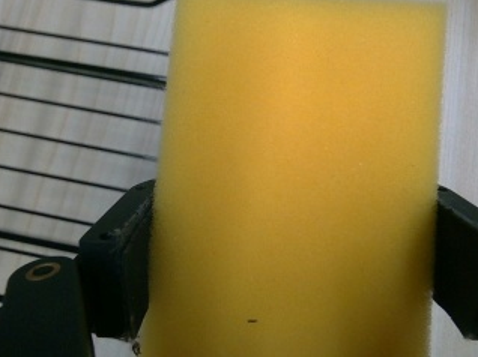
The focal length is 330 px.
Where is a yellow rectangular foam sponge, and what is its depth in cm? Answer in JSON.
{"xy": [295, 191], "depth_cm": 7.2}
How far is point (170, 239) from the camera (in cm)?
7.7
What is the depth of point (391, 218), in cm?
7.5
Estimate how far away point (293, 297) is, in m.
0.073
